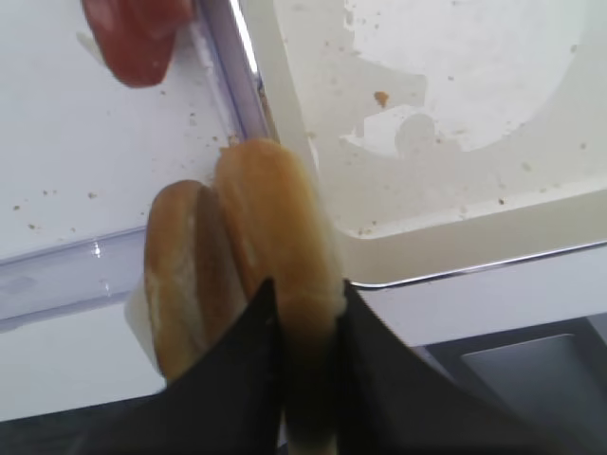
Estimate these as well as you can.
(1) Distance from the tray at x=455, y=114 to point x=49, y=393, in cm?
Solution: approximately 25.3 cm
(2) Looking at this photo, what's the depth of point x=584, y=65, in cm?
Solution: approximately 17.4 cm
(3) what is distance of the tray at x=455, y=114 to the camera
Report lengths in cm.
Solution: approximately 18.3 cm
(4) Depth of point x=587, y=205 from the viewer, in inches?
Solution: approximately 7.6 in
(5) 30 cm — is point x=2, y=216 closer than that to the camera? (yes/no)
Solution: yes
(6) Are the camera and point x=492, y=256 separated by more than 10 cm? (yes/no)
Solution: yes
